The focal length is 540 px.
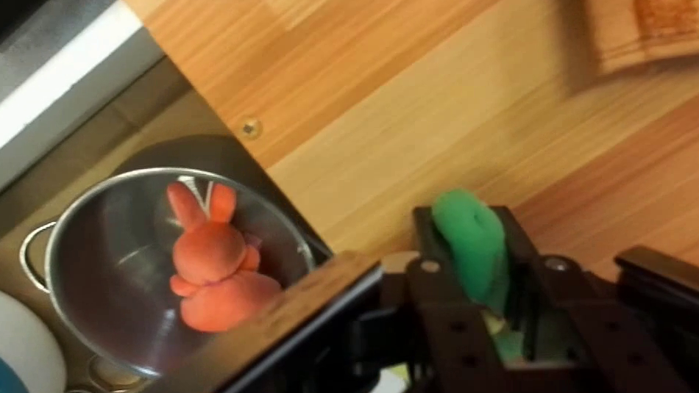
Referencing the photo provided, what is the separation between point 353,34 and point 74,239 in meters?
0.171

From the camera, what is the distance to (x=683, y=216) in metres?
0.177

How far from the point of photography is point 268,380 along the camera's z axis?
0.320 ft

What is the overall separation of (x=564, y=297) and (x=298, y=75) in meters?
0.107

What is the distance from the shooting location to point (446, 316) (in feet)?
0.329

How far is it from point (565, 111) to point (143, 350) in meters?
0.229

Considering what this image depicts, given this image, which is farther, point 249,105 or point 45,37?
point 45,37

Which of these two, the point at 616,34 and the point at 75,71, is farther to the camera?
the point at 75,71

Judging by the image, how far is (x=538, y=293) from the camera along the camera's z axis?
0.120 metres

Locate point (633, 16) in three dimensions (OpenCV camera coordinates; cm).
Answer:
(7.6, -4.8, 14.0)

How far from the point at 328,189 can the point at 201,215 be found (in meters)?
0.110

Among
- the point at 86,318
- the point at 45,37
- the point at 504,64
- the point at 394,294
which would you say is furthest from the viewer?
the point at 45,37

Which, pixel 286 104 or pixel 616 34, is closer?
pixel 616 34

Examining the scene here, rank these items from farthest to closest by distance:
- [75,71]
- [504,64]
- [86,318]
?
[86,318]
[75,71]
[504,64]

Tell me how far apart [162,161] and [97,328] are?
0.305 feet

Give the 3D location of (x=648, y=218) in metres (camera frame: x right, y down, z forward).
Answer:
(0.102, 0.008, 0.178)

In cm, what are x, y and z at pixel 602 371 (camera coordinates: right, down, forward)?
(4.0, 2.8, 8.4)

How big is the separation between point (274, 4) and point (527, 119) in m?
0.088

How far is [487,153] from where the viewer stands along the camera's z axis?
177 millimetres

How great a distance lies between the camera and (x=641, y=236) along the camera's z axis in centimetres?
18.1

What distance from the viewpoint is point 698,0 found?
0.136 metres

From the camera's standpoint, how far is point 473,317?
9.9 centimetres

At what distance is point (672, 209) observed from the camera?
176 millimetres
